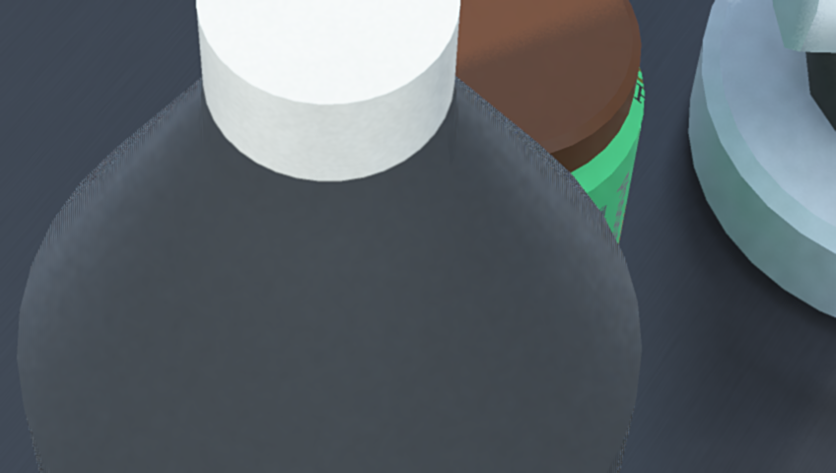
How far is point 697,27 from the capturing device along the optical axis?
26.13 inches

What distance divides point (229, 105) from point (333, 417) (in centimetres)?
4.7

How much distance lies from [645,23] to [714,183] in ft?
0.21

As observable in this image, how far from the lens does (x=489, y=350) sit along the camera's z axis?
1.023 feet

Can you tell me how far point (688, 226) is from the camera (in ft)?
2.07

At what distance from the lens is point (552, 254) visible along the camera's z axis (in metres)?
0.32

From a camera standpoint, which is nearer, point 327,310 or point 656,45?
point 327,310

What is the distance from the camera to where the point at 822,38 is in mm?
531

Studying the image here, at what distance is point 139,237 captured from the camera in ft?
1.02

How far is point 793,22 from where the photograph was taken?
1.796 feet

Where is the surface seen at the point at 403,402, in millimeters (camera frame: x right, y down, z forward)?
(-2, 21, 308)

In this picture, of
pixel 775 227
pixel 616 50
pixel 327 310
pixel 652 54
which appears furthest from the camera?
pixel 652 54

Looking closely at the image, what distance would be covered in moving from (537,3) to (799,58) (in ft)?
0.41

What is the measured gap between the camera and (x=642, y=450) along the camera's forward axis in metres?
0.60

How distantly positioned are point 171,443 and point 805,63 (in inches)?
13.13

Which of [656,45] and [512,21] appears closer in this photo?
[512,21]

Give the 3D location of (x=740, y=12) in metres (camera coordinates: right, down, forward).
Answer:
(0.082, -0.057, 0.623)

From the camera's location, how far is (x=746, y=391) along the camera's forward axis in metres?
0.61

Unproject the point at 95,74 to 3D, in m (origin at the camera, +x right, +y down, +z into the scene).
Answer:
(-0.085, -0.043, 0.650)

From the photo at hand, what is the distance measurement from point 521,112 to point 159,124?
189 millimetres

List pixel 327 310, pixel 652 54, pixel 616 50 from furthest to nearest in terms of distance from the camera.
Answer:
pixel 652 54 → pixel 616 50 → pixel 327 310

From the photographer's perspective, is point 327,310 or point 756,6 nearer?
point 327,310
